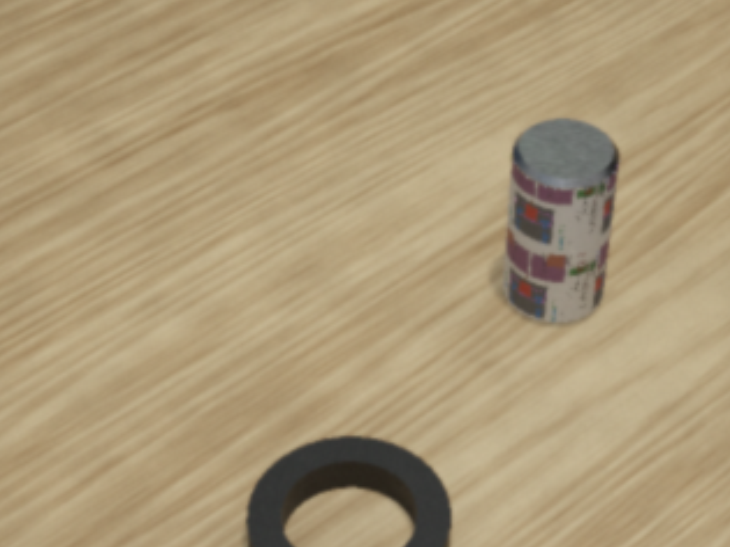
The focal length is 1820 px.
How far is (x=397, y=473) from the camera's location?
1043 millimetres

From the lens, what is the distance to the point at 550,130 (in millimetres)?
1113

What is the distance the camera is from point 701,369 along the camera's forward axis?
1.134 meters

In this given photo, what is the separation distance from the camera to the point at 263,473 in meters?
1.044
